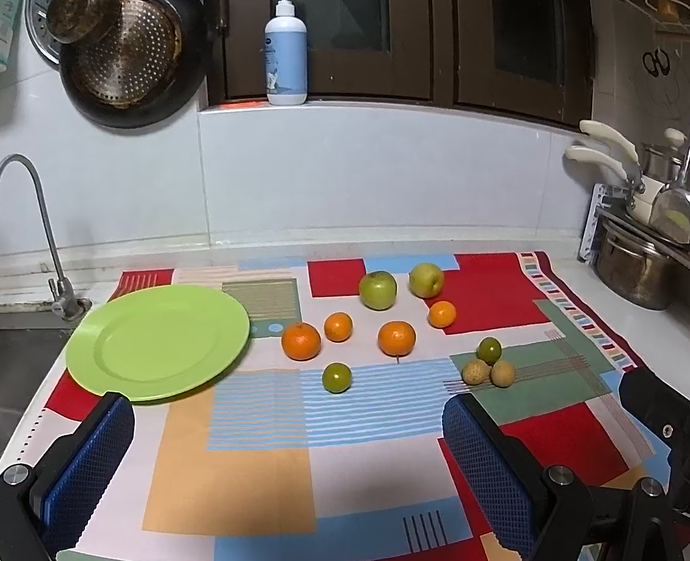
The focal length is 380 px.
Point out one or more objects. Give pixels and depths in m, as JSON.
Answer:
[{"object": "green plate", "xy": [159, 341], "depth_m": 0.391}, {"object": "patchwork cloth", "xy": [232, 461], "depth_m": 0.270}, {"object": "oranges", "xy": [300, 341], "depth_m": 0.380}]

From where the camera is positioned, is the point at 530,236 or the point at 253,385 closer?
the point at 253,385

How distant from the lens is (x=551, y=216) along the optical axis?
25.62 inches

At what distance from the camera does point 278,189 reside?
0.535 m

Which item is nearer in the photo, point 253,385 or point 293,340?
point 253,385

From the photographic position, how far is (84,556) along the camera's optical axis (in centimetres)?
16.3

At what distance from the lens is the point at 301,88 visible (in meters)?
0.486

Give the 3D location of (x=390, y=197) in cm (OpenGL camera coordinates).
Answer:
(7.3, 12.9, -57.6)

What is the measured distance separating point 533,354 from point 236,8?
0.637 metres

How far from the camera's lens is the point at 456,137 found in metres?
0.546

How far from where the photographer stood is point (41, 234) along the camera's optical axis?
1.560ft

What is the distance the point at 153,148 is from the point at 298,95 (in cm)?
22.3

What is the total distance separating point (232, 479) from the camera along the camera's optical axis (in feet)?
0.833

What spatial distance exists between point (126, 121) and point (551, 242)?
2.481 ft

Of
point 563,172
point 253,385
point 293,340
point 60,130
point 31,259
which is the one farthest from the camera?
point 563,172

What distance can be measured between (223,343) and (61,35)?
0.436 meters

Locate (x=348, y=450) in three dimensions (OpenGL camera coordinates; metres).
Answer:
(0.007, -0.141, -0.290)

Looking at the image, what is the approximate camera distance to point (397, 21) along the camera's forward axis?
505mm
